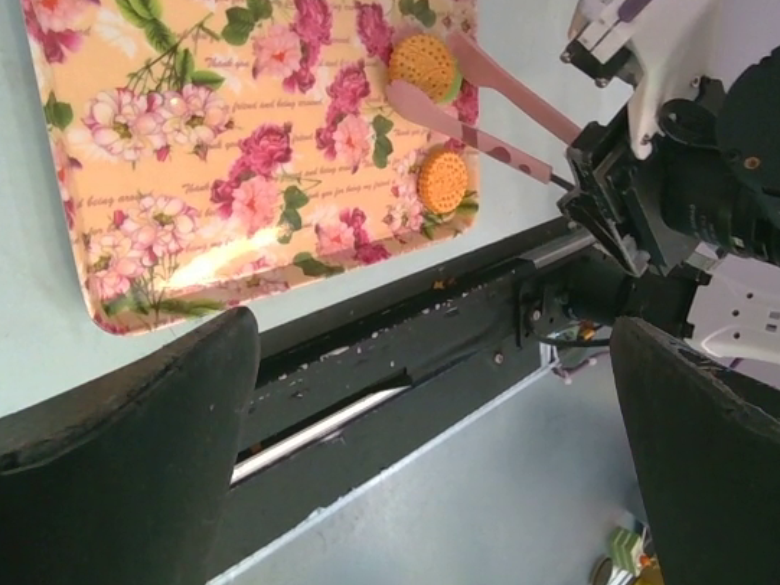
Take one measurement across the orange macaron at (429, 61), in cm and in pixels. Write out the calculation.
Real size: about 3.7 cm
Opposite edges: (418, 87), (440, 40)
Size in the image = sqrt((440 - 418)^2 + (87 - 40)^2) = 52 px
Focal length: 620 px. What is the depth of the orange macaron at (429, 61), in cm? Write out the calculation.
Distance = focal length * real size / size in the image = 620 * 3.7 / 52 = 44.1 cm
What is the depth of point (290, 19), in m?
0.366
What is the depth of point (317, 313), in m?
0.431
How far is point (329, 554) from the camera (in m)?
0.474
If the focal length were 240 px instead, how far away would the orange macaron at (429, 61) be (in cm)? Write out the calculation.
Distance = focal length * real size / size in the image = 240 * 3.7 / 52 = 17.1 cm
